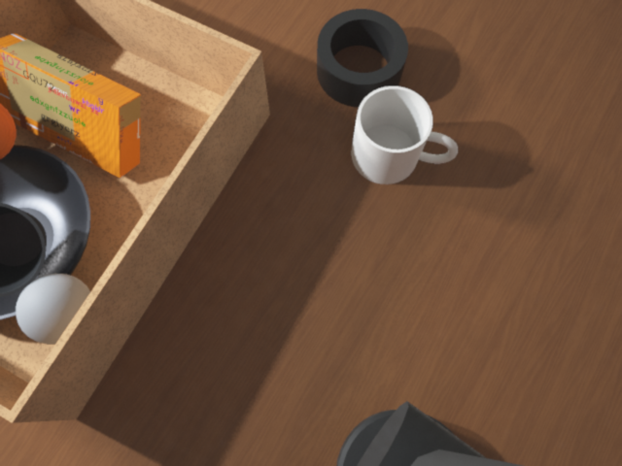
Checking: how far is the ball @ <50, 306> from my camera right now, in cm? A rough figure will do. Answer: 46
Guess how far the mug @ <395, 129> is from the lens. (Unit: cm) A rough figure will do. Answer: 63
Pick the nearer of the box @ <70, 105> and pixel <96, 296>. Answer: pixel <96, 296>
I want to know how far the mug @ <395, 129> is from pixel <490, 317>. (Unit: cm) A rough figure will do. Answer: 24
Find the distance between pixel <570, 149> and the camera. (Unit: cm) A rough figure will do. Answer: 63
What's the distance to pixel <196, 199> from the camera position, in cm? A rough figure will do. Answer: 55
